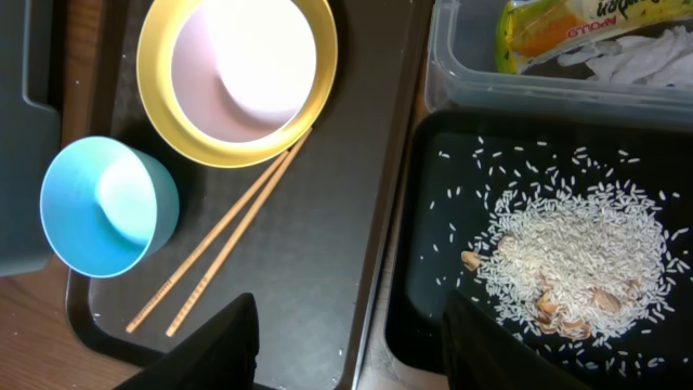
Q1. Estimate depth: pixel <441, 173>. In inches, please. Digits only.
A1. 11.2

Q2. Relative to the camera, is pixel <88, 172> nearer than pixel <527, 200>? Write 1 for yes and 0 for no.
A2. 0

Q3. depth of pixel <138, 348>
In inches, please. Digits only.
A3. 13.8

